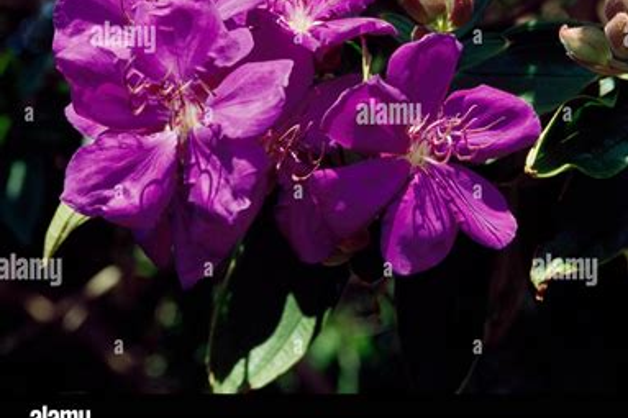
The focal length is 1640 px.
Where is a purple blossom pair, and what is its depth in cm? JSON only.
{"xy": [192, 87], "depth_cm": 52.9}
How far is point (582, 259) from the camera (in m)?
0.575
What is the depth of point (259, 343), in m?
0.627
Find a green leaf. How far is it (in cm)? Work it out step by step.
Pixel: (266, 313)
Endpoints: (225, 392), (295, 258)
Span in pixels = sqrt((295 - 225)**2 + (392 - 258)**2) = 151 px
Real span ~ 5.8 cm
Depth = focal length * real span / span in pixels = 1640 * 5.8 / 151 = 63.0 cm
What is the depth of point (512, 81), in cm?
59.4
